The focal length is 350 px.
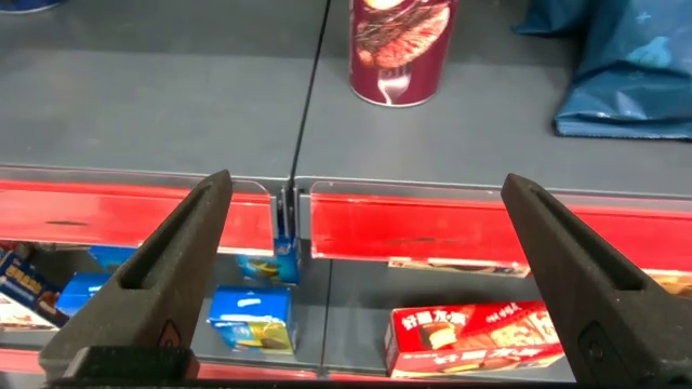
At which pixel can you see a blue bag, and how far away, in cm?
(626,65), 22.5 cm

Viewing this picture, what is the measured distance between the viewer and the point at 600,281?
77 millimetres

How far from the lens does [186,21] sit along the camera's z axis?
13.49 inches

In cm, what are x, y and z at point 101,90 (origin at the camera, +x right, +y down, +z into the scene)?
(-18.9, -8.1, 27.4)

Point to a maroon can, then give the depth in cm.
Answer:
(400, 49), 23.0 cm

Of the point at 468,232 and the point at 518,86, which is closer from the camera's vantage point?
the point at 468,232

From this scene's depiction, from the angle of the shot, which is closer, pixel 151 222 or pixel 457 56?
pixel 151 222

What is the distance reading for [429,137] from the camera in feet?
0.80

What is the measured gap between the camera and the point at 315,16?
1.143 ft

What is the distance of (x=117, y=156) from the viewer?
230 millimetres

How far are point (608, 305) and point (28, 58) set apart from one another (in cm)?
41.8

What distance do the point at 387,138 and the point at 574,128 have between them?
127 mm

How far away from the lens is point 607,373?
0.07m

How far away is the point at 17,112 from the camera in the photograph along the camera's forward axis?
0.837 ft

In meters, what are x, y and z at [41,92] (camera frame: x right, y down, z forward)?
(-0.232, -0.078, 0.271)

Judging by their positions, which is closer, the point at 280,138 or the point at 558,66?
the point at 280,138

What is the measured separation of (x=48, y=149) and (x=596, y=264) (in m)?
0.30

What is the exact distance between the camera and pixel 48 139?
0.783 feet
